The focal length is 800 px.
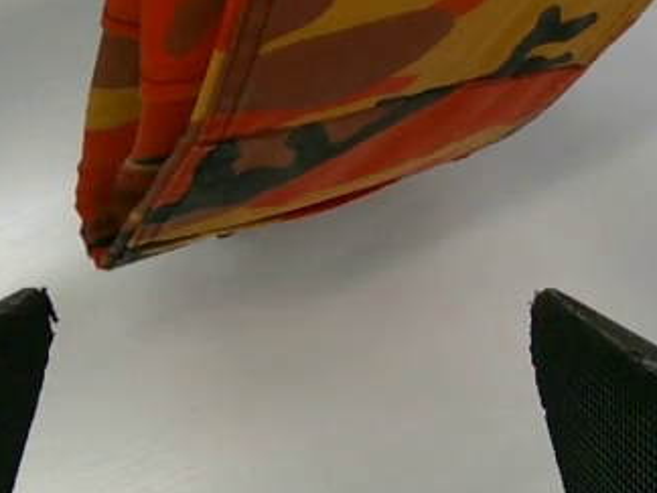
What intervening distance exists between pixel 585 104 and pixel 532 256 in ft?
0.406

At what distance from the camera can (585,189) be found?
0.520 meters

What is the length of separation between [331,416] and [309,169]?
178 mm

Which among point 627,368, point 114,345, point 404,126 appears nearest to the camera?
point 627,368

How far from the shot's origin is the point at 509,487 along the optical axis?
1.459ft

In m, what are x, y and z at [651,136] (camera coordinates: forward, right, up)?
(0.542, 0.220, 0.075)

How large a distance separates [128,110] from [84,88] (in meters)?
0.248

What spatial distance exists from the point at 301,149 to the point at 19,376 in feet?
0.592

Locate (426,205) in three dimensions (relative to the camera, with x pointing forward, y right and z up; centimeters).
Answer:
(50.1, 6.1, 2.6)

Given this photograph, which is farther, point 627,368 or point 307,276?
point 307,276

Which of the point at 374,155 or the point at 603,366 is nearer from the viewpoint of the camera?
the point at 603,366

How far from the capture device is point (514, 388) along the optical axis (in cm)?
46.5

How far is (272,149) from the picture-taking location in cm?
28.9

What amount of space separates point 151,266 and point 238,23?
266mm

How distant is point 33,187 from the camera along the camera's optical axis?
471mm

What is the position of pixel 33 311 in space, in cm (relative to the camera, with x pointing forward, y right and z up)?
(14.0, -5.2, -1.1)

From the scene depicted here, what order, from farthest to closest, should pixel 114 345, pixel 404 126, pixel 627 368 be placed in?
pixel 114 345, pixel 404 126, pixel 627 368

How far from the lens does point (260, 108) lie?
10.24 inches

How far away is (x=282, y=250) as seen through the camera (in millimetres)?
477

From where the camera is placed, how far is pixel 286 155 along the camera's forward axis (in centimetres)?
29.8

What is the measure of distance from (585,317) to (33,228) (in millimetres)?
397

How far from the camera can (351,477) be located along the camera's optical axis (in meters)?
0.436

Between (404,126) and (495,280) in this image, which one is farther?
(495,280)
